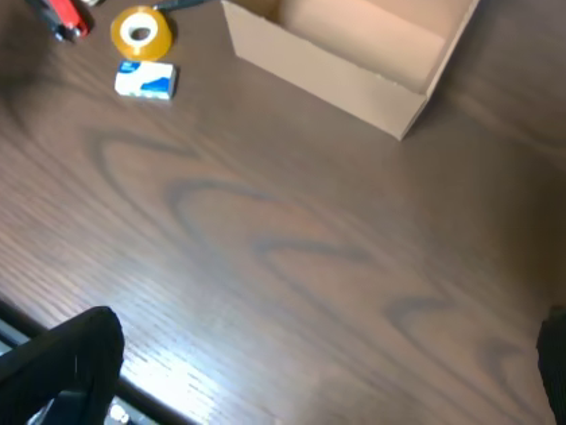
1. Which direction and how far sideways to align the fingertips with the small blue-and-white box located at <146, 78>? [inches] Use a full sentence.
With respect to the gripper tips, the lateral displacement of the small blue-and-white box located at <146, 78> is 6.9 inches left.
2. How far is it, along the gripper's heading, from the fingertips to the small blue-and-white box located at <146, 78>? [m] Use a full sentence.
The along-axis distance from the fingertips to the small blue-and-white box located at <146, 78> works out to 0.357 metres.
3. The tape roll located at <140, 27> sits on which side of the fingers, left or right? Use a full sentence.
With the gripper as reference, the tape roll located at <140, 27> sits to the left.
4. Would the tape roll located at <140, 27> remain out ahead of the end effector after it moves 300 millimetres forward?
yes
